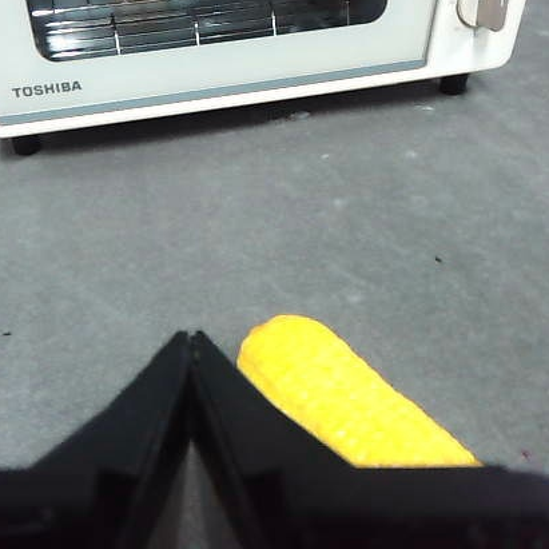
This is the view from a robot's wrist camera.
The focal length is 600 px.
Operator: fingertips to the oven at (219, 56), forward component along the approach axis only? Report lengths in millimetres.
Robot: That'd be 295 mm.
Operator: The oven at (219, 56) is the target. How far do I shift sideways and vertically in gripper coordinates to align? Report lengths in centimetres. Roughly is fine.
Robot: Move 2 cm right and 4 cm up.
